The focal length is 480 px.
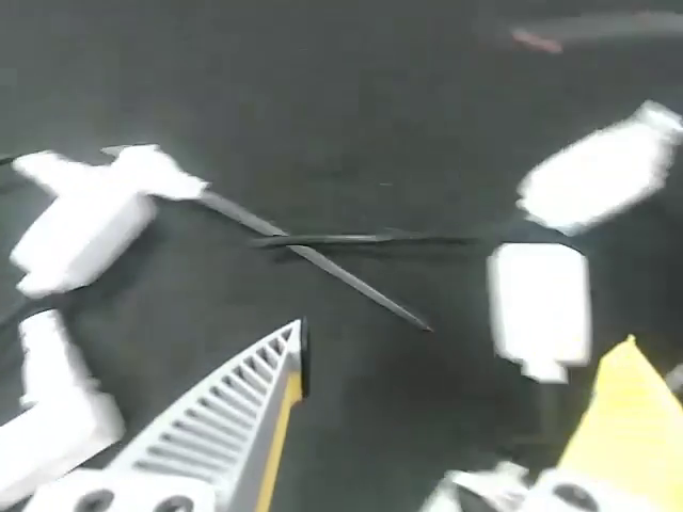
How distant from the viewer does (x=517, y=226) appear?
24.5cm

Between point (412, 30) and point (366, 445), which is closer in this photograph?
point (366, 445)

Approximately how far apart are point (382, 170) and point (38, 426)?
7.48 inches

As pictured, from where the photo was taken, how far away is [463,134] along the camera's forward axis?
26.5 cm

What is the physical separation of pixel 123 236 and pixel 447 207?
162 millimetres

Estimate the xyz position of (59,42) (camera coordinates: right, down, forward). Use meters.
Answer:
(-0.166, -0.127, 0.284)

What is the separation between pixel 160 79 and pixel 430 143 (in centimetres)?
15.7

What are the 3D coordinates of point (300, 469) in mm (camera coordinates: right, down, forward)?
(-17, 89, 202)

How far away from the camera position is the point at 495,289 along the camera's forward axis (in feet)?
0.76

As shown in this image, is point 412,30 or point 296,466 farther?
point 412,30

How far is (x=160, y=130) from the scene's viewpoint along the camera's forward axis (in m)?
0.26

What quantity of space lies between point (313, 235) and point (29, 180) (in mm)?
151

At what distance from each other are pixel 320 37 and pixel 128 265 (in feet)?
0.56

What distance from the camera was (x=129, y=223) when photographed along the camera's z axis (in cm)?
23.5

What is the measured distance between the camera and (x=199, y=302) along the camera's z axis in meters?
0.23

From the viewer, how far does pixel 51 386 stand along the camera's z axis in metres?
0.19

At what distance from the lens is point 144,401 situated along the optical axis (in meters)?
0.21

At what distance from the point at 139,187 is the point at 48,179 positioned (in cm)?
4.7

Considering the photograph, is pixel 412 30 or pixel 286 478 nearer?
pixel 286 478

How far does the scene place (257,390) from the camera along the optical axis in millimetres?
106

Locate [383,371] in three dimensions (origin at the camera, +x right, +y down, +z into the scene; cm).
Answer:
(1.9, 5.2, 21.7)
